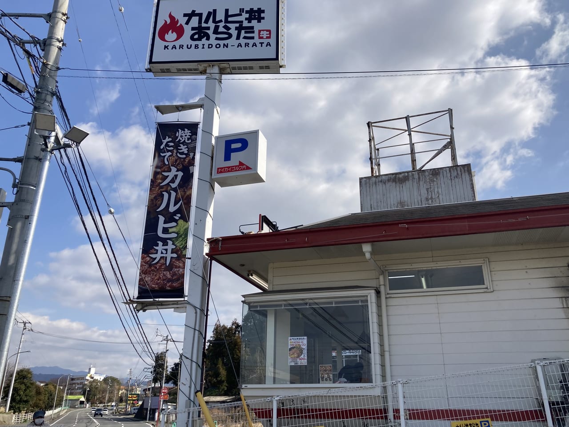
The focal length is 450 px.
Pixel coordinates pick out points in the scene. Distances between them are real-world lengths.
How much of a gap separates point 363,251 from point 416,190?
4.90 metres

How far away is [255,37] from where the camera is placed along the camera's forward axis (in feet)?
35.0

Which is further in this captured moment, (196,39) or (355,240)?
(196,39)

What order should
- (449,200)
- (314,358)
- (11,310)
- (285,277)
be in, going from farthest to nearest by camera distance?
1. (449,200)
2. (285,277)
3. (314,358)
4. (11,310)

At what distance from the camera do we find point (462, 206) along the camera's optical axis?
10.4m

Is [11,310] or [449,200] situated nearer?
[11,310]

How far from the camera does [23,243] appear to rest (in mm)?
7074

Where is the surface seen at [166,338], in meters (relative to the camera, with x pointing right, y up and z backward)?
(-11.72, -12.47, -44.78)

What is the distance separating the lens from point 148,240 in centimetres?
898

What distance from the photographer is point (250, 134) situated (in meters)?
9.36

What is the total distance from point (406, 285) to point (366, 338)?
1307mm

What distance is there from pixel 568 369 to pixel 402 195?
22.2ft

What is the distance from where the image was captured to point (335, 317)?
321 inches

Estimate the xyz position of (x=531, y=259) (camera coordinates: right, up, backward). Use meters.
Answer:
(4.37, -0.80, -7.93)

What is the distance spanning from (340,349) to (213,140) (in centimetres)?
502

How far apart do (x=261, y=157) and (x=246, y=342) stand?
371 centimetres

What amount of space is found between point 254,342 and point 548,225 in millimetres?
5392

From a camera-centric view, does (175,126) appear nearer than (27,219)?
No

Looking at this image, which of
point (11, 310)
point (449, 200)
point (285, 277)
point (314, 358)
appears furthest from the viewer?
point (449, 200)

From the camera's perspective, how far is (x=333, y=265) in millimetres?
9164

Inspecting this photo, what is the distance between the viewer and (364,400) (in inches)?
296

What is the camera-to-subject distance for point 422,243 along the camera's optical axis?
26.9ft

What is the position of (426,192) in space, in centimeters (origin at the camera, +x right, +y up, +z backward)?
(386, 56, -1223)
